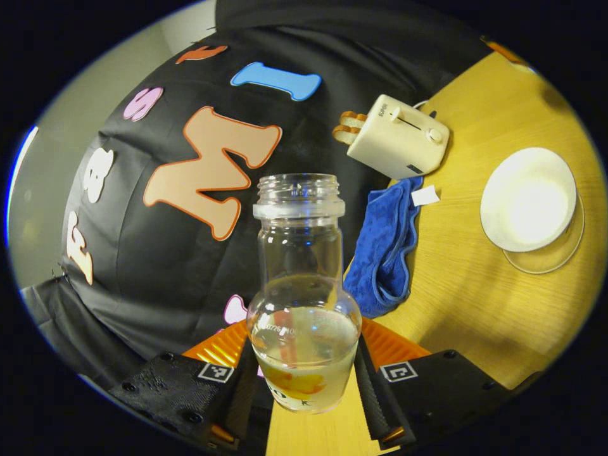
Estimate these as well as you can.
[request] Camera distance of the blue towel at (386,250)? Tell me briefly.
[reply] Estimated at 30.5 centimetres.
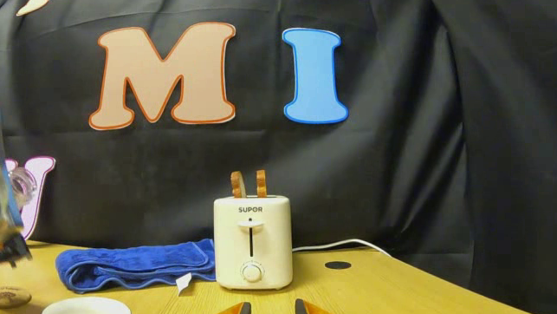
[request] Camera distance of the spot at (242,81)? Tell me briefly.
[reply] Estimated at 70.1 centimetres.
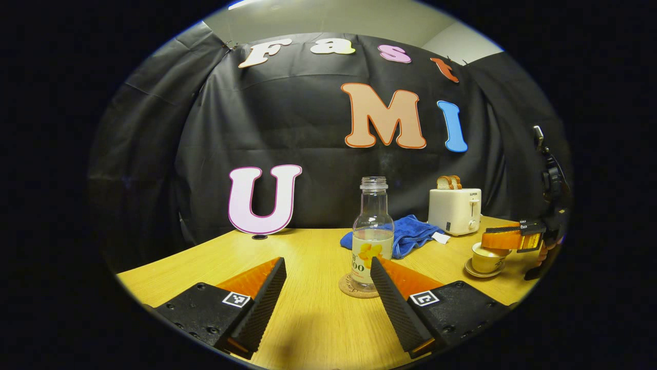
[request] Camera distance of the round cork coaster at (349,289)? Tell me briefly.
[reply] Estimated at 22.0 centimetres.
